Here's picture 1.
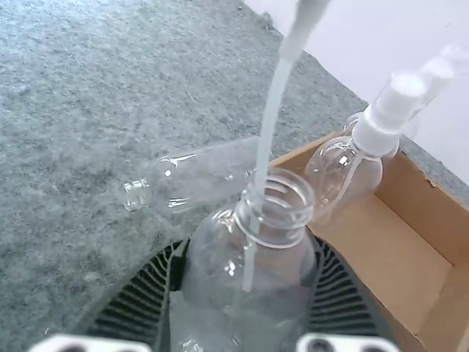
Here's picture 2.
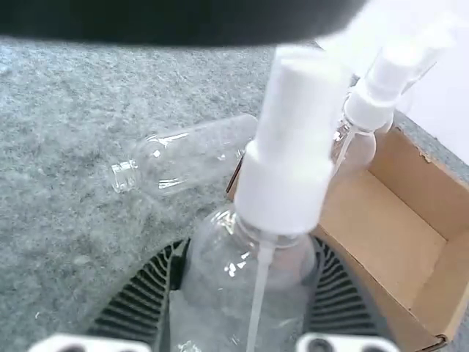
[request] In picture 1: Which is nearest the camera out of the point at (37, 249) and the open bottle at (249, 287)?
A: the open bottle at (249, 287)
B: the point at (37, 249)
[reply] A
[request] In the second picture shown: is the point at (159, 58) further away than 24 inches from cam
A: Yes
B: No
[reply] B
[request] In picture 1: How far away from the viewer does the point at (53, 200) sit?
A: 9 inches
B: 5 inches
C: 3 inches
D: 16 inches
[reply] A
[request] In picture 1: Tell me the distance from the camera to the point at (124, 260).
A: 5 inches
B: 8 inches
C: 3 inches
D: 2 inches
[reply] B
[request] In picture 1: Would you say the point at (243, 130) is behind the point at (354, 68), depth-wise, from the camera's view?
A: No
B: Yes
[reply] A
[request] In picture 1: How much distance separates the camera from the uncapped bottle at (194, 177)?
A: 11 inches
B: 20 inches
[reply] A
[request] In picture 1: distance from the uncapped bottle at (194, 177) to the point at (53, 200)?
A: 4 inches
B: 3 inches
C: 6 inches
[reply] A
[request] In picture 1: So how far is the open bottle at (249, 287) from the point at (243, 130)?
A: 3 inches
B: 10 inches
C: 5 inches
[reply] B
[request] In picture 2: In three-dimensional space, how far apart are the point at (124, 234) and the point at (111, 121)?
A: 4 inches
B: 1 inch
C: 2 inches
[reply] A
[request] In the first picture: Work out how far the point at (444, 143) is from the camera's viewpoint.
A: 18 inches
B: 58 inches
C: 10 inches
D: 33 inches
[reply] A
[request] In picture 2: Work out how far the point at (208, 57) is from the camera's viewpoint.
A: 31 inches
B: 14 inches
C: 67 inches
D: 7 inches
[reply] B
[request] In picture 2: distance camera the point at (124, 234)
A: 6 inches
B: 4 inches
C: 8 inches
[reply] C
